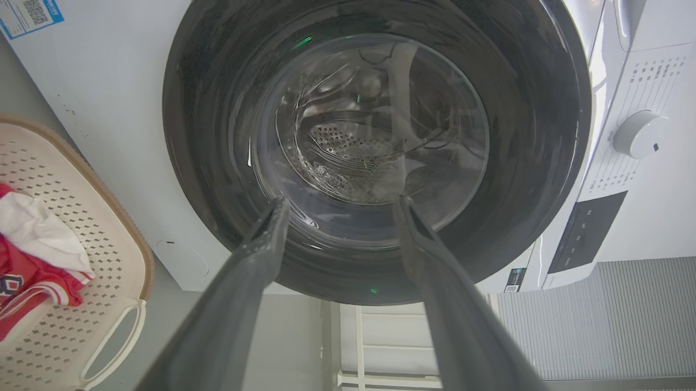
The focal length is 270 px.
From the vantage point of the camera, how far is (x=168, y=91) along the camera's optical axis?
311mm

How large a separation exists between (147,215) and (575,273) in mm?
799

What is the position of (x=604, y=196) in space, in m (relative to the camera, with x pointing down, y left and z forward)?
(0.015, -0.377, 0.380)

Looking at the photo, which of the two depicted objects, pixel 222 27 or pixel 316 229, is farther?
pixel 316 229

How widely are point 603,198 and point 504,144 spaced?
0.216 metres

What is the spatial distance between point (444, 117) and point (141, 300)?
0.515m

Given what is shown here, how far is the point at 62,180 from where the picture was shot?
321 mm

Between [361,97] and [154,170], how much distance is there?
0.362 metres

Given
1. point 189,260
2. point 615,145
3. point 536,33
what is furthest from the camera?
point 189,260

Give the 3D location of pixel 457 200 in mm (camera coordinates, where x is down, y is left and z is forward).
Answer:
(19, -156, 380)

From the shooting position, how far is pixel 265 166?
0.395 m

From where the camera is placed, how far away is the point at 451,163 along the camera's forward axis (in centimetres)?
37.7

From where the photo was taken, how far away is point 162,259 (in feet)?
1.880

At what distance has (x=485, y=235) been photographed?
0.372 metres

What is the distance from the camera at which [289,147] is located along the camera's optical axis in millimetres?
408

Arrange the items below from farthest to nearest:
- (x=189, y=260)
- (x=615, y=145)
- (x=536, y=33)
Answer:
1. (x=189, y=260)
2. (x=615, y=145)
3. (x=536, y=33)

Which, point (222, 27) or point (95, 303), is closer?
point (222, 27)

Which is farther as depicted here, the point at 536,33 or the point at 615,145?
the point at 615,145

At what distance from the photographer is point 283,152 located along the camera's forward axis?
405mm

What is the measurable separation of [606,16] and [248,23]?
38.2 cm

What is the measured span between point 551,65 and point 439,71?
4.27 inches

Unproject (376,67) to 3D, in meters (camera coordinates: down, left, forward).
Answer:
(-0.151, -0.035, 0.337)

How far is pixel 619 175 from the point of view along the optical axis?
361 mm
